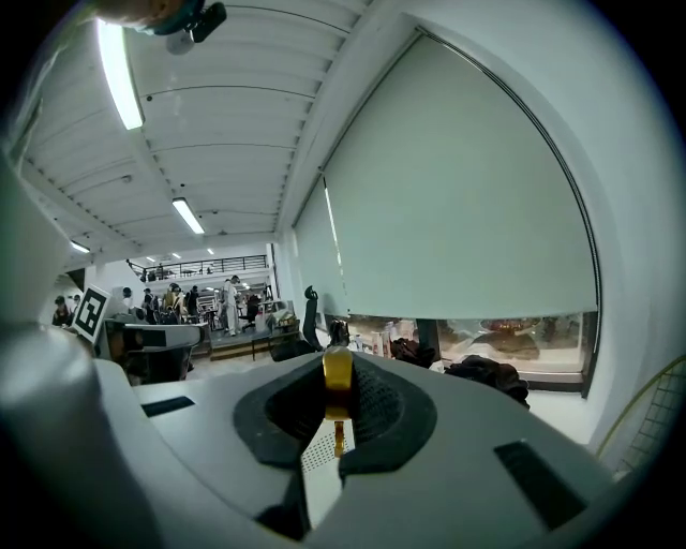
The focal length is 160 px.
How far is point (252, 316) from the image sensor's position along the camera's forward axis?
15.146 ft

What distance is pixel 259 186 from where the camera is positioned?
2294 millimetres

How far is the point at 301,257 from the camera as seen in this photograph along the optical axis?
303.3 centimetres

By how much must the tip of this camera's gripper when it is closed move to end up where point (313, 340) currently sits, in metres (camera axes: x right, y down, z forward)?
(-0.326, 0.782, 1.775)

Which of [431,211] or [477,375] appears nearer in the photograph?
[477,375]

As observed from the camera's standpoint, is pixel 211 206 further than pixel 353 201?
Yes

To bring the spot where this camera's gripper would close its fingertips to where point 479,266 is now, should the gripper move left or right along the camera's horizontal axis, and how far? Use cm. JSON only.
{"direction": "right", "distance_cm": 62.5}

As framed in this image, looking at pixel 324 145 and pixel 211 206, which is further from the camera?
pixel 211 206

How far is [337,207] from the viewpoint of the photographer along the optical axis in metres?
1.640

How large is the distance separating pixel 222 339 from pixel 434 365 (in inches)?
176.87

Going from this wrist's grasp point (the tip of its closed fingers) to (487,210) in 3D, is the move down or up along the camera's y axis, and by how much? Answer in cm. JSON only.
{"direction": "up", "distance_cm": 31.5}

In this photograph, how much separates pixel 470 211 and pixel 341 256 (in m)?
1.243

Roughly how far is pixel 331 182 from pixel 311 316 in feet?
5.272

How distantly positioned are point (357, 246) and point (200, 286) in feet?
19.700

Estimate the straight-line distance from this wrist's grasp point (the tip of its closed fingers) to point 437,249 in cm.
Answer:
85.8

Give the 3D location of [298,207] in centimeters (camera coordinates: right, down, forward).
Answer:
(-74.6, -114.4, 270.3)

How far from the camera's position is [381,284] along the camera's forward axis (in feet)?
3.935

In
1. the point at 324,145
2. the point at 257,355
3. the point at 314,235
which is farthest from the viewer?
the point at 257,355

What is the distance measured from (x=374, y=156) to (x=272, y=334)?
3213 mm

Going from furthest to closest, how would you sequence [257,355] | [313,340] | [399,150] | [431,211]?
[257,355], [313,340], [399,150], [431,211]

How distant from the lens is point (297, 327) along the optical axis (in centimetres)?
247.6

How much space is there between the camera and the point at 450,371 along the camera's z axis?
26.11 inches

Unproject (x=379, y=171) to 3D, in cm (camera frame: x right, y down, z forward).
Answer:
(28.1, -72.7, 103.8)

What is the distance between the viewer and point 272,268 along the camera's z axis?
4851 millimetres

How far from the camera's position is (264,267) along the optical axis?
211.02 inches

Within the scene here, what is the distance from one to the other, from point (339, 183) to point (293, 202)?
132.1 centimetres

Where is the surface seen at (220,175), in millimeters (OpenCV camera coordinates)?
(-1708, -1376, 1782)
